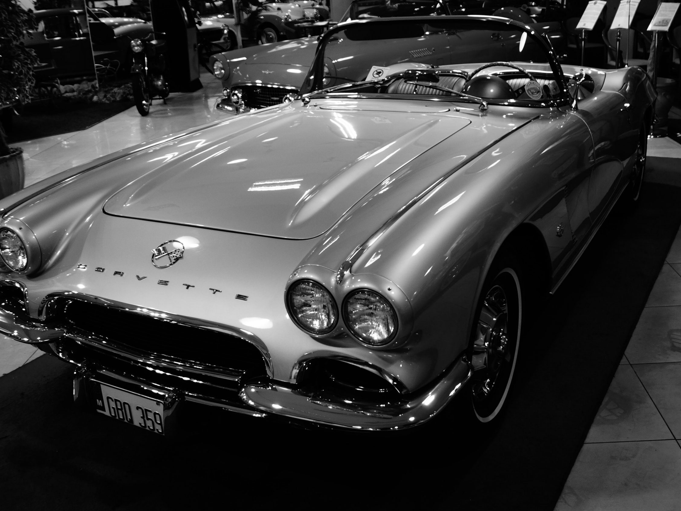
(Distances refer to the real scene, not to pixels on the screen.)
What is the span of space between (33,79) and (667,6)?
5373 mm

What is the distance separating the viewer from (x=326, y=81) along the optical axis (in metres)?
4.37

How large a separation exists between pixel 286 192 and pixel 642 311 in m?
1.74

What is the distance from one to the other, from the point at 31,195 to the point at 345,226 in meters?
1.19

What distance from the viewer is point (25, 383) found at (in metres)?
2.57

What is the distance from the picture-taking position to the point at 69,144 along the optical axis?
7.18 metres

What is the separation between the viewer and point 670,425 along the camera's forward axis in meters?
2.14

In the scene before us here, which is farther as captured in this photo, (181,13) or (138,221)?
(181,13)

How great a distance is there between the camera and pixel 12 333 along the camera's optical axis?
2006mm

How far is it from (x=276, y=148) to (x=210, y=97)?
7.71 m

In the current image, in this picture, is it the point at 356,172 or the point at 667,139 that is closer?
the point at 356,172

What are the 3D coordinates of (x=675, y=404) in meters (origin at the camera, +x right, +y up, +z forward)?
(1.12, -0.50, 2.25)

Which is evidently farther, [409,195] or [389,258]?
[409,195]

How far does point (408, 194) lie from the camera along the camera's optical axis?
190 cm

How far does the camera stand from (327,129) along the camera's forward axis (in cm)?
257

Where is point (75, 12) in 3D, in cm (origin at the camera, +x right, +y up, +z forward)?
(-377, 344, 922)

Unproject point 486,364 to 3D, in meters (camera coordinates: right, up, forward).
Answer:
(0.44, -0.33, 2.01)

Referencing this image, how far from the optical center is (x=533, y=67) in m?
3.58

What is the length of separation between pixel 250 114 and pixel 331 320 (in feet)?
6.07

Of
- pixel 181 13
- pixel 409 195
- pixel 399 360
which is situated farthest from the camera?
pixel 181 13

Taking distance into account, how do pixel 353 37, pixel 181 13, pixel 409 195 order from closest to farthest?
pixel 409 195
pixel 353 37
pixel 181 13

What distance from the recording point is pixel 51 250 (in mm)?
2038

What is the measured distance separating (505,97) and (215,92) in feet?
26.8
